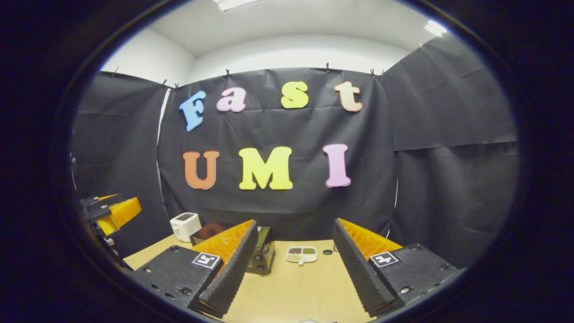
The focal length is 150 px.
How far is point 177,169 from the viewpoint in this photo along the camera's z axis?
3.124 feet

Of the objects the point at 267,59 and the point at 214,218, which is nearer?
the point at 214,218

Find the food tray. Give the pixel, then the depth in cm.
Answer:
(301, 254), 62.7 cm

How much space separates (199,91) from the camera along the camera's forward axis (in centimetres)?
102.5

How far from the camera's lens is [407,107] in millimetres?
699

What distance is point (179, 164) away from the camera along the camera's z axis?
0.957 meters

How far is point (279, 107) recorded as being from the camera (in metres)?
1.026

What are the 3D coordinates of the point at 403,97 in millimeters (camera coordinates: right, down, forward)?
(814, -523, 716)

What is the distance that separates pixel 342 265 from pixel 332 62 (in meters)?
1.741

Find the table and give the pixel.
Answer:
[291,292]

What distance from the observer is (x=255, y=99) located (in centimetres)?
103.5

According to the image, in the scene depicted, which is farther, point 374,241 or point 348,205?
point 348,205

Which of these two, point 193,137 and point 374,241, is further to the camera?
point 193,137

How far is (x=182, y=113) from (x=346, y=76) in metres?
1.450

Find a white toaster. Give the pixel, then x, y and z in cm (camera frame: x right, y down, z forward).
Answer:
(185, 226), at (-62.4, 44.1, 67.4)

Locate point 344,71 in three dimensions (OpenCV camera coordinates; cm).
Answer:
(49.4, -90.3, 102.5)

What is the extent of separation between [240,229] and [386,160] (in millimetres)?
1051

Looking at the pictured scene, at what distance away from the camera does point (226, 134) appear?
0.988 metres

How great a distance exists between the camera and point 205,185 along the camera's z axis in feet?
3.092

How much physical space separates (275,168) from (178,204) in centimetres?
87.6
